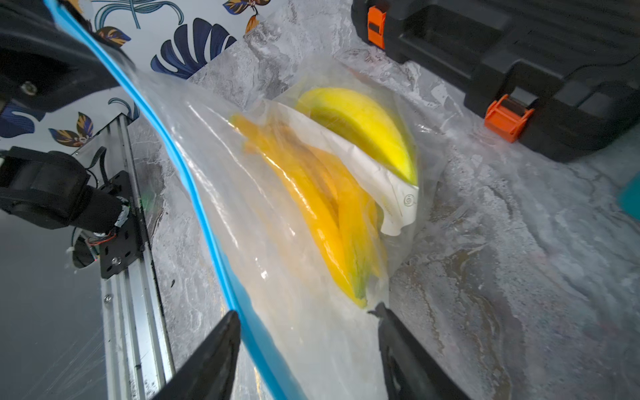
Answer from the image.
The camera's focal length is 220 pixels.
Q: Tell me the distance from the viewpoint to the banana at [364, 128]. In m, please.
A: 0.22
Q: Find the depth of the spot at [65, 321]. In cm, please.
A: 34
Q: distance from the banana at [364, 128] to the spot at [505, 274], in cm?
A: 19
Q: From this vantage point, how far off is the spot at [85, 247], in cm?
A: 39
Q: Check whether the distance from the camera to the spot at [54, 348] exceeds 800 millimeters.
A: nope
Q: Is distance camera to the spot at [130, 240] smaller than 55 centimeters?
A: yep
